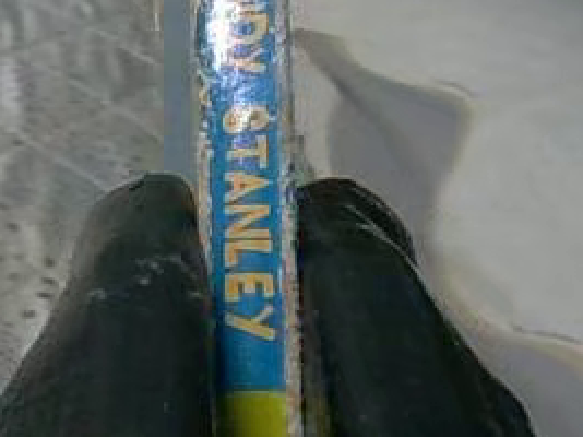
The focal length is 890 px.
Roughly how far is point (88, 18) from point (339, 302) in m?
0.760

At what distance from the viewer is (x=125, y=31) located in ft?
2.574

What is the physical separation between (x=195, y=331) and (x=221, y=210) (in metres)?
0.014

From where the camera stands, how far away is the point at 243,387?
2.80 inches

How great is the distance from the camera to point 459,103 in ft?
1.842

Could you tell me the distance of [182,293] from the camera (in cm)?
7.0

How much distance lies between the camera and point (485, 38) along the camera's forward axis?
60.3 centimetres

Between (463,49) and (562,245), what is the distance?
0.180m

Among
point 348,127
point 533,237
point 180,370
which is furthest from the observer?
point 348,127

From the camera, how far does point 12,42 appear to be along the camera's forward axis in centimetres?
70.5

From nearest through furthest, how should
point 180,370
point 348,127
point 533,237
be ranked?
point 180,370, point 533,237, point 348,127

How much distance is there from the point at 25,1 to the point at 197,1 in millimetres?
744

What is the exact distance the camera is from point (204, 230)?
0.077 metres

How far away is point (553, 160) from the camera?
511 millimetres

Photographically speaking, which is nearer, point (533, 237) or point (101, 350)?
point (101, 350)

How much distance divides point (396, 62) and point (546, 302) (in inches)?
8.75

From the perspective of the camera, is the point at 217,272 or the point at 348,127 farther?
the point at 348,127

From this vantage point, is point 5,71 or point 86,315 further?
point 5,71

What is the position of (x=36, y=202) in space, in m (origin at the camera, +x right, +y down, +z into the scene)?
(-0.163, -0.010, 0.554)

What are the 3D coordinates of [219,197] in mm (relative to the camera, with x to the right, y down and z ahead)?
(-6, -2, 78)

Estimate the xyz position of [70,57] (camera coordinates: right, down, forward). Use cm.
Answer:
(-18.3, -13.3, 71.6)

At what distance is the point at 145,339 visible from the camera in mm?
65

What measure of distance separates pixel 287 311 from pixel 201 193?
14 mm
